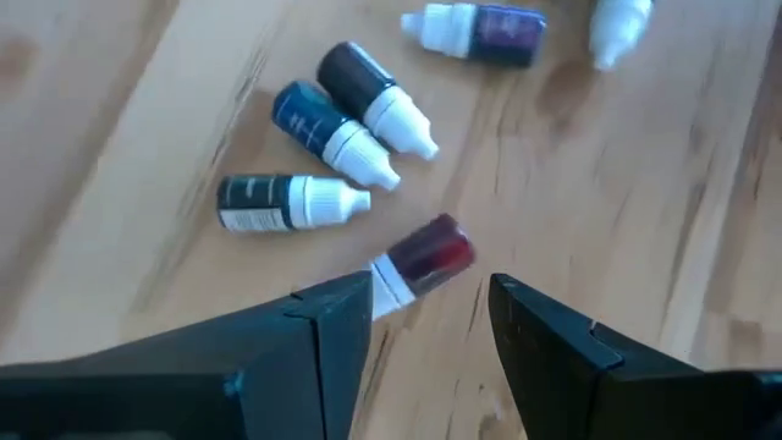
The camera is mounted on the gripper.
Question: What advance is still needed to bring the fingertips level with the red bottle at (428,259) in m?
Answer: 0.017 m.

